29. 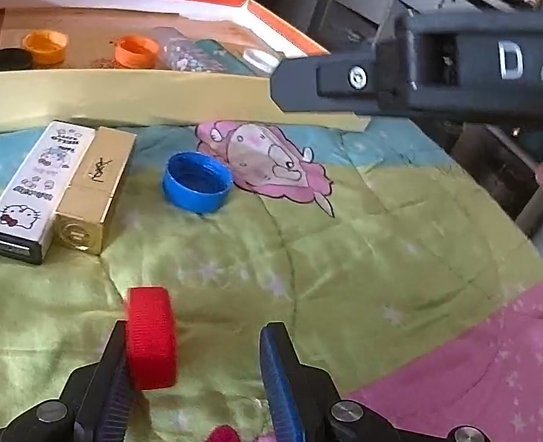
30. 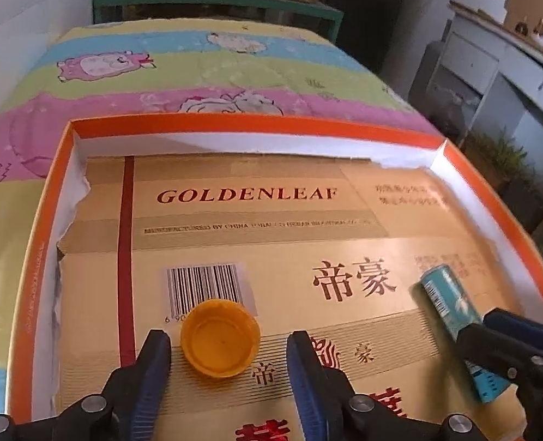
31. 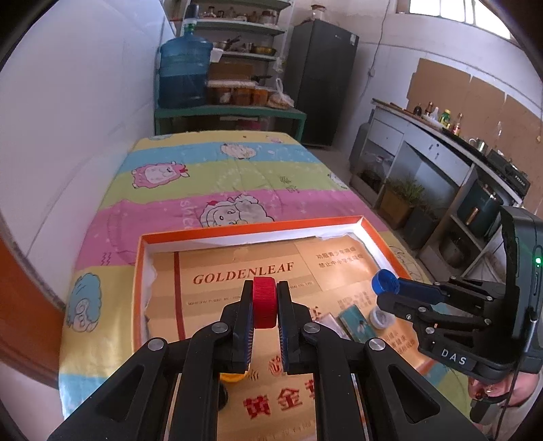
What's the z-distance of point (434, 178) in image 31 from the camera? 111.3 cm.
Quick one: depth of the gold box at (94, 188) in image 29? 14.4 cm.
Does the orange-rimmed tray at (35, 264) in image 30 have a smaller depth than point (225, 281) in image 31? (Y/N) Y.
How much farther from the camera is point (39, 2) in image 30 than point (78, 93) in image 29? 15.2 cm.
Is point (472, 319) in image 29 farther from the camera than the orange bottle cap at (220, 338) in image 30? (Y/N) Y.
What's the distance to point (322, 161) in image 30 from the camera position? 24.6 cm.
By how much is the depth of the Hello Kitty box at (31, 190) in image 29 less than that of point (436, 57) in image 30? 129.8 cm.
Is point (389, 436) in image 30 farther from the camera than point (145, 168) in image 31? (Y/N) N.
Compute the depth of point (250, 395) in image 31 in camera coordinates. 13.2 cm.
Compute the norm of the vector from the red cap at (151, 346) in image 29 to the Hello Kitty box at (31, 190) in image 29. 8.3 cm.
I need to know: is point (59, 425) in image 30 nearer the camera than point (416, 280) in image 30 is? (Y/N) Y.
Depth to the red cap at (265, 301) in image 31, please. 10.2 cm.
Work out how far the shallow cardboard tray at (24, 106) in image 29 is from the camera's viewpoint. 16.6 cm.
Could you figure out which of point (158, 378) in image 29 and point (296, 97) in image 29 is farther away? Point (296, 97) in image 29.
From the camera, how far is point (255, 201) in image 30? 19.6 cm.
